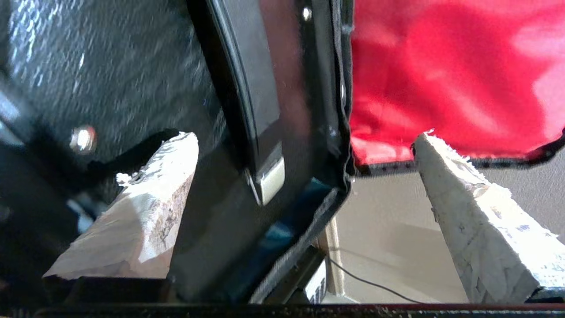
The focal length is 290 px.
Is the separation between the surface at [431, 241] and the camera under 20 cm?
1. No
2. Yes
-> 1. No
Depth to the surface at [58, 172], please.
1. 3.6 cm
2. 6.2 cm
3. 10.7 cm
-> 3. 10.7 cm
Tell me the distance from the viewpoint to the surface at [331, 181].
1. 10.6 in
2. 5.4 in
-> 1. 10.6 in
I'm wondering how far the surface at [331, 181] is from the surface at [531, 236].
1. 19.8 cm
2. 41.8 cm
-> 1. 19.8 cm
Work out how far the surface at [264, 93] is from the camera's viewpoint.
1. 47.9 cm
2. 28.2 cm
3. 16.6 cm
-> 3. 16.6 cm
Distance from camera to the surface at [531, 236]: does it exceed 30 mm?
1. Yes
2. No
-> 1. Yes
